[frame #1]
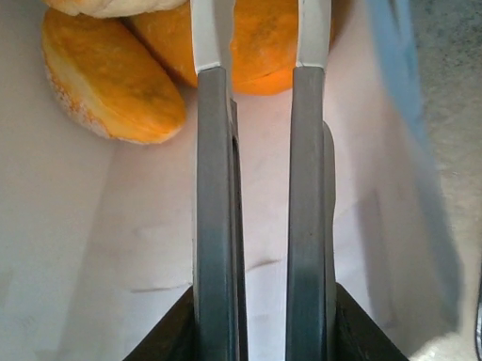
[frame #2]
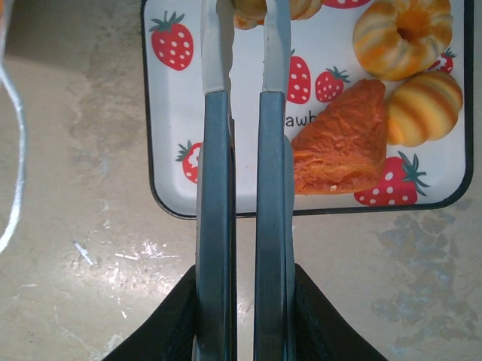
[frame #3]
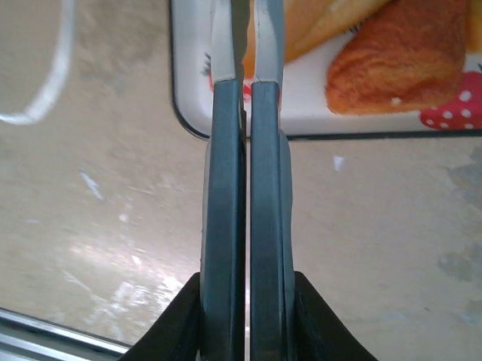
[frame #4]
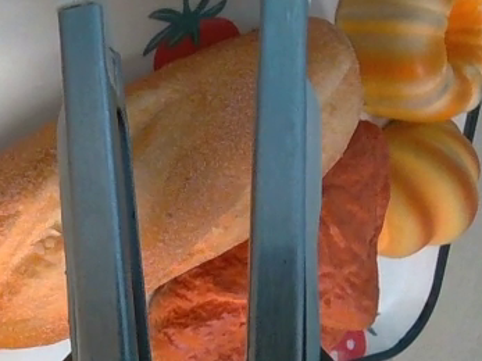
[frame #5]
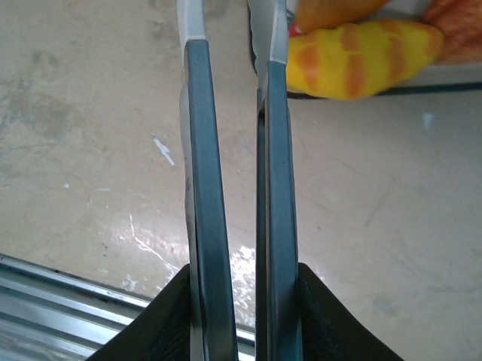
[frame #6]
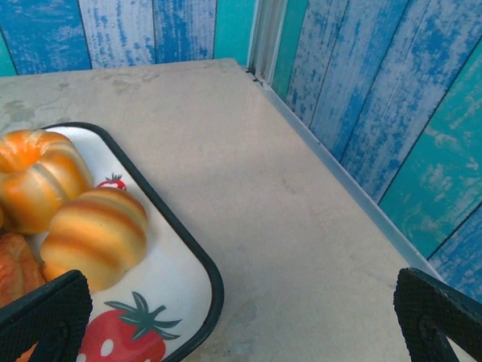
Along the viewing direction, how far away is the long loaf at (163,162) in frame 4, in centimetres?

Close to 16.9 cm.

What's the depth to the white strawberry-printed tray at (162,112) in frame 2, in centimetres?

Its depth is about 32.7 cm.

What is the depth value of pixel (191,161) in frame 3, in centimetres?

The depth is 31.6 cm.

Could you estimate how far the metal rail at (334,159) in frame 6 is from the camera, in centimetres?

About 44.1 cm from the camera.

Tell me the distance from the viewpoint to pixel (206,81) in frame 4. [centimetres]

About 18.4 cm.

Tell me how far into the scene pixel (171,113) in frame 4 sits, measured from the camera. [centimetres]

That's 17.6 cm.

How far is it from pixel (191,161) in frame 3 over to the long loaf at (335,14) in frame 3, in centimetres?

It comes to 17.6 cm.

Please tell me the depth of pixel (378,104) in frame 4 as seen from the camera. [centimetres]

It's about 27.5 cm away.

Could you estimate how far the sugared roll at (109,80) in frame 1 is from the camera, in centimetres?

It's about 21.8 cm away.

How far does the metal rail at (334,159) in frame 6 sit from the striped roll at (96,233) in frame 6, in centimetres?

Looks like 33.1 cm.

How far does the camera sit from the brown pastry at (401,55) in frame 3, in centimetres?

It's roughly 24.9 cm from the lens.

